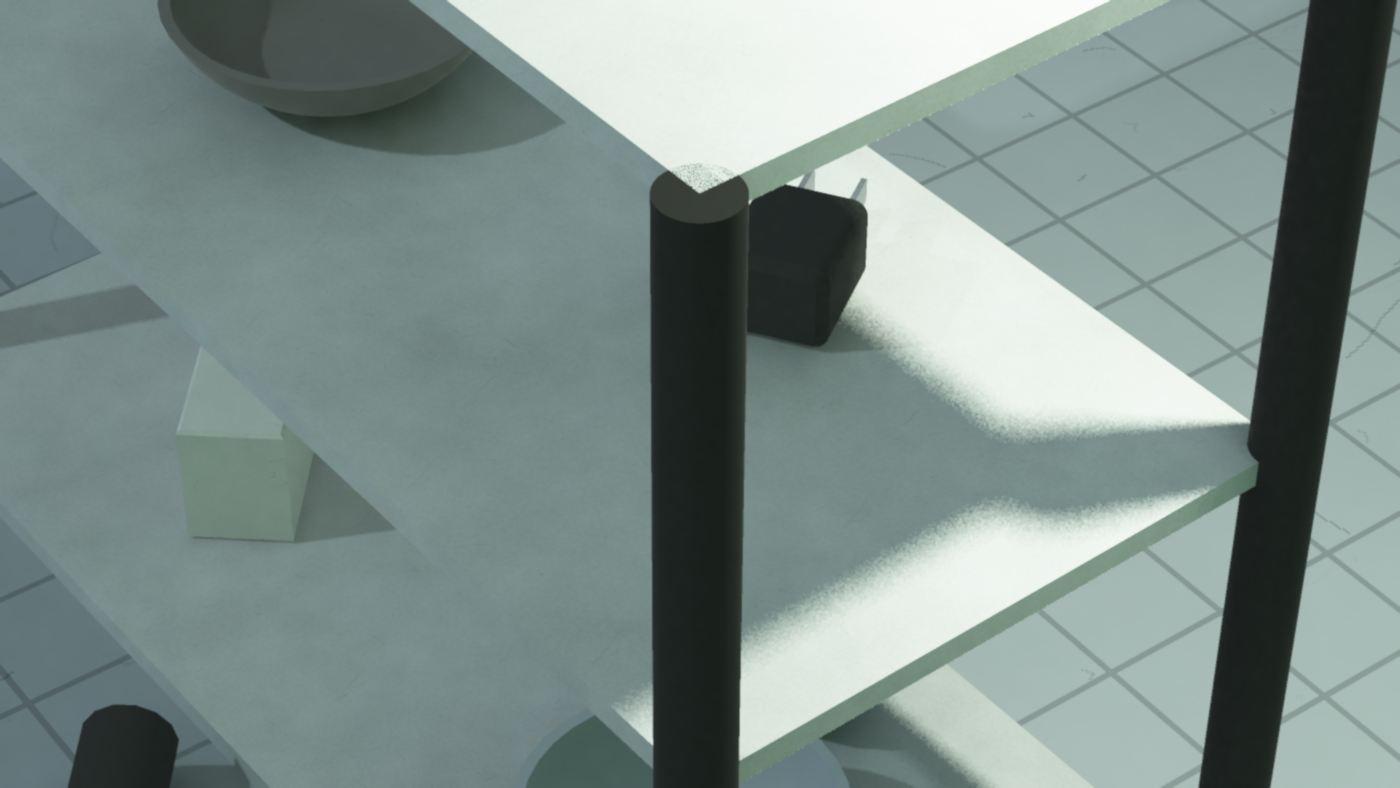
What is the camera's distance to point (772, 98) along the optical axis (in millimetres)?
603

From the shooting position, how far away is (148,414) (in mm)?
981

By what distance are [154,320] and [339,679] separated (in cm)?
16.2

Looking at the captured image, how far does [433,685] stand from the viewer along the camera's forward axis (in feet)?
2.948

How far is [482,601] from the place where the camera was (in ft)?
2.364

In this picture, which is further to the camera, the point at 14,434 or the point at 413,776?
the point at 14,434

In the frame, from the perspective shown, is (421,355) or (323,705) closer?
(421,355)

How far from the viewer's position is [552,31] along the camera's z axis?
0.618m

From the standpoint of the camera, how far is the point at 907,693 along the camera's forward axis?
0.897 m

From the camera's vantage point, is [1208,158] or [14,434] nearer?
[14,434]

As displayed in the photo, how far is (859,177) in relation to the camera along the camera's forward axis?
827 mm

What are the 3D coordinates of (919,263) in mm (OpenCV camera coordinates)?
(51, -30, 802)

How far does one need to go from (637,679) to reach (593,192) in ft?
0.537

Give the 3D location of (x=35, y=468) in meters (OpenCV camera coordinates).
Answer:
(-0.185, 0.021, 0.963)

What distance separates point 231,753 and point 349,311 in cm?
15.2

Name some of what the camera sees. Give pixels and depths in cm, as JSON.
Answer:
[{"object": "bowl", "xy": [314, 51], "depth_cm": 85.9}]

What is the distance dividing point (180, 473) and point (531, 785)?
0.181 meters

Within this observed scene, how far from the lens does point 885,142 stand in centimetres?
109.4
